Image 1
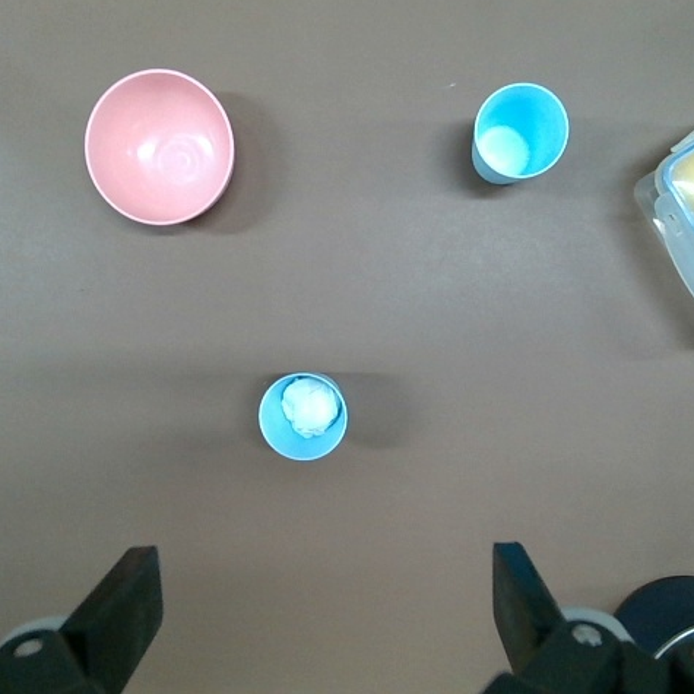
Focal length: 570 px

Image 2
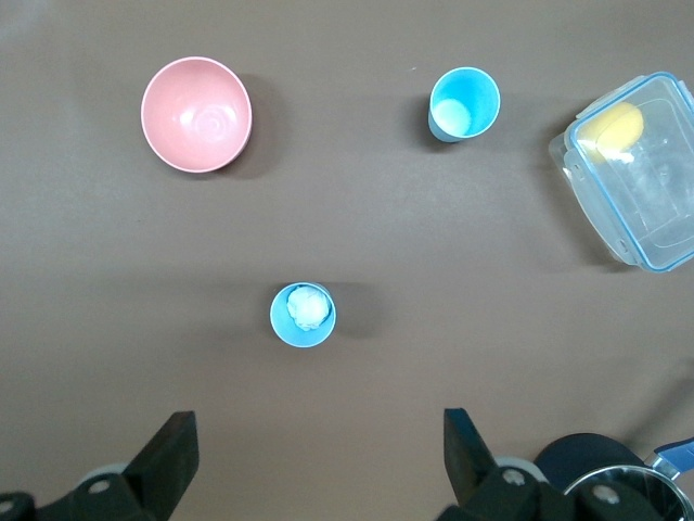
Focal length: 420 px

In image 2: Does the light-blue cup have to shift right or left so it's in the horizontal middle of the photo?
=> left
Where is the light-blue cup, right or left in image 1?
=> right
